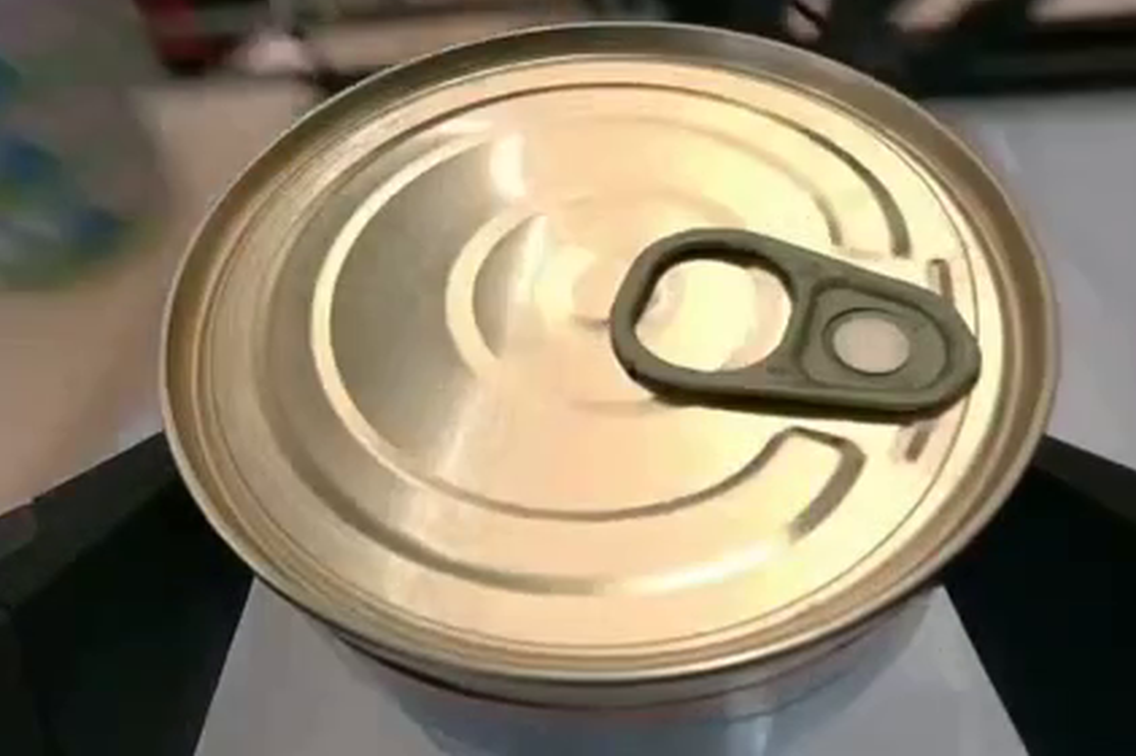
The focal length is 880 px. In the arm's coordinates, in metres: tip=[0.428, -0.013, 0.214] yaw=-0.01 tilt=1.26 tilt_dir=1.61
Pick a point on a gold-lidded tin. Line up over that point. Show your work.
Gold-lidded tin: pixel (546, 527)
Where the gripper would land: (595, 431)
Gap right in the picture: about -0.005 m
Gap up in the picture: about -0.030 m
Picture right, in the arm's axes = (cos(yaw), sin(yaw)) = (cos(-0.01), sin(-0.01)) = (1.000, -0.010)
Picture up, in the arm's axes = (-sin(yaw), cos(yaw)) = (0.010, 1.000)
Move = gap right * picture right + gap up * picture up = -0.005 * (1.000, -0.010) + (-0.030) * (0.010, 1.000) = (-0.005, -0.030) m
Target = tip + move = (0.428, -0.013) + (-0.005, -0.030) = (0.423, -0.043) m
Distance to move = sqrt((-0.005)^2 + (-0.030)^2) = 0.030 m
Lined up already (within 0.02 m)? 0.030 >= 0.02, so no
